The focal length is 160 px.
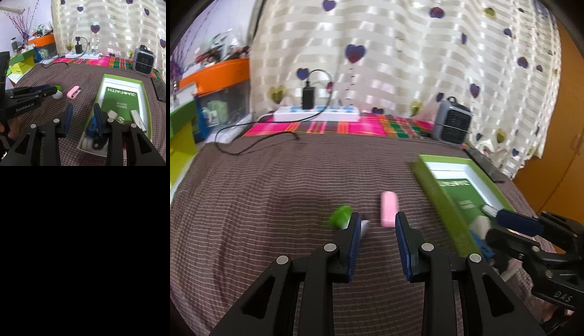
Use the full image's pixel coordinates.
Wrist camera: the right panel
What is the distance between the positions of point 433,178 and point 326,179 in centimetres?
16.3

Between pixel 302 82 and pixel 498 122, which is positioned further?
pixel 498 122

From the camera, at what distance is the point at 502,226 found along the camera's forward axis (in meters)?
0.12

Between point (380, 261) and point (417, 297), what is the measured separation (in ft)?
0.19

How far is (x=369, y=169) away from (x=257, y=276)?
0.23m

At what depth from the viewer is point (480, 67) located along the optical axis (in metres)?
0.42

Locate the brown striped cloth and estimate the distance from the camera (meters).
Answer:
(273,193), 0.189 meters

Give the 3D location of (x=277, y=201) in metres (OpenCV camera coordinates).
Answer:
(-0.132, 0.036, 0.182)

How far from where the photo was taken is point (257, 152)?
251 millimetres

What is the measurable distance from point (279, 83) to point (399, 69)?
40.1 centimetres

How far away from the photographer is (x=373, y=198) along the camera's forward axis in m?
0.22

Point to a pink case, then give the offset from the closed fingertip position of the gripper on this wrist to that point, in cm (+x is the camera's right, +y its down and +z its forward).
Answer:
[389,209], offset (1.6, 0.5, 5.6)

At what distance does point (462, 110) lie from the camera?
14.87 inches

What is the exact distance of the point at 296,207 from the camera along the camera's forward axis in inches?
7.24

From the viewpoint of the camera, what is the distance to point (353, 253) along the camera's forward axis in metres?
0.08

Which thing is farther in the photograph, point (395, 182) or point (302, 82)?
point (302, 82)

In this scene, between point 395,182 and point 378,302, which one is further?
point 395,182

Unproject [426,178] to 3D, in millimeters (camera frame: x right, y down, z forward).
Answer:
(81, 4, 250)

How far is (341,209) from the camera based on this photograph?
0.526 ft
